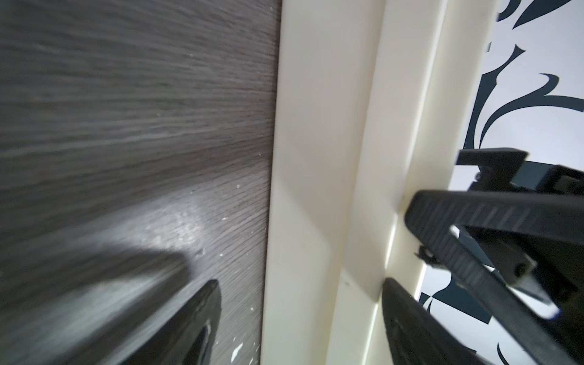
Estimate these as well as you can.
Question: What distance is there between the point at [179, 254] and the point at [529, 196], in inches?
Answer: approximately 5.3 inches

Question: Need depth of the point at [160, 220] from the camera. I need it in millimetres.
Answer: approximately 80 millimetres

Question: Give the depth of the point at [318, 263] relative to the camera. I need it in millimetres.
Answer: approximately 114 millimetres

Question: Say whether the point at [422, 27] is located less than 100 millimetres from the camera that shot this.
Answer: yes

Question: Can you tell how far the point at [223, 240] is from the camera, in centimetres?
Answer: approximately 10.9 centimetres

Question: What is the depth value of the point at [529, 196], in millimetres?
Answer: approximately 68 millimetres

